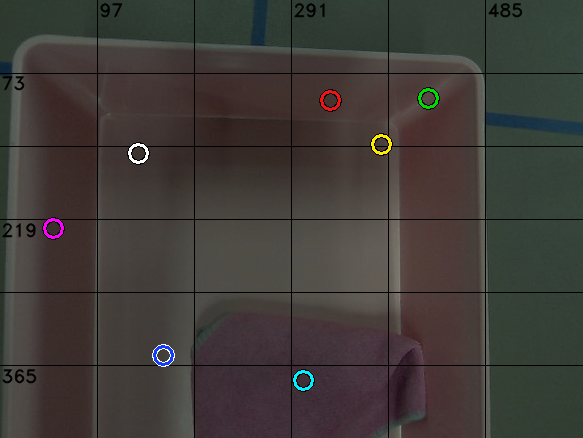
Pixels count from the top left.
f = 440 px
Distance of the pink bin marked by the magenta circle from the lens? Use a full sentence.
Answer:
The depth of the pink bin marked by the magenta circle is 25.4 cm.
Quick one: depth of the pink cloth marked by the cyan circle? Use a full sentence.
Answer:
The range from the camera to the pink cloth marked by the cyan circle is 30.8 cm.
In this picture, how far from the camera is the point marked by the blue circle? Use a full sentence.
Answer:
The depth of the point marked by the blue circle is 31.9 cm.
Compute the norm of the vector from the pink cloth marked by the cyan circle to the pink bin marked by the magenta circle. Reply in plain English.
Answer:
Straight-line distance, the pink cloth marked by the cyan circle to the pink bin marked by the magenta circle: 18.8 cm.
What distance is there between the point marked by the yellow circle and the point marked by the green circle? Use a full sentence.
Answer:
As the crow flies, the point marked by the yellow circle to the point marked by the green circle is 6.0 cm.
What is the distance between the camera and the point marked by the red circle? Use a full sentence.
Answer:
Seen from the camera, the point marked by the red circle lies at a depth of 30.1 cm.
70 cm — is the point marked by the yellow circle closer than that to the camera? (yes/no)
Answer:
yes
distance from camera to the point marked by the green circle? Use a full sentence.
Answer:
The estimated depth of the point marked by the green circle from the camera is 29.0 cm.
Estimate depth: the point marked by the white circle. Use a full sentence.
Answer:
The depth of the point marked by the white circle is 32.0 cm.
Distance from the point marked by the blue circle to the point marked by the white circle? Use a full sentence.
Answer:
A string stretched from the point marked by the white circle to the point marked by the blue circle would measure 14.6 cm.
